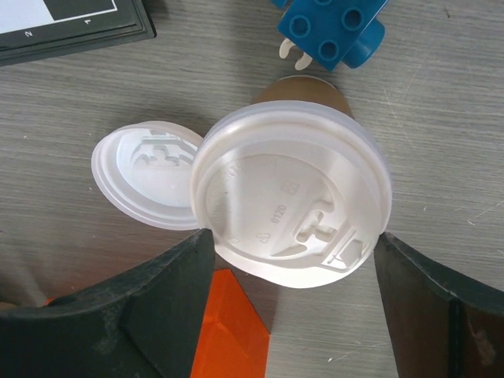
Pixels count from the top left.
Relative to the camera, the brown coffee cup sits at a depth of nineteen centimetres.
Along the gripper's pointing direction, the white lid at pixel column 143, row 155 lies ahead of the fingertips by nine centimetres.
Lining my fingers up with the white lid at pixel column 143, row 155 takes a sideways move of ten centimetres left.
